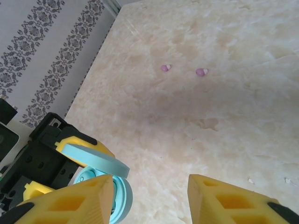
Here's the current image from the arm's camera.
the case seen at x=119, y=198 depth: 5.4 inches
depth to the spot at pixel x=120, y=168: 5.0 inches
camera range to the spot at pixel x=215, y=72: 16.6 inches
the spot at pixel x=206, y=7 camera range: 20.3 inches
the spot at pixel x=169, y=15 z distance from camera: 23.1 inches
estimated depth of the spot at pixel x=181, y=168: 14.8 inches
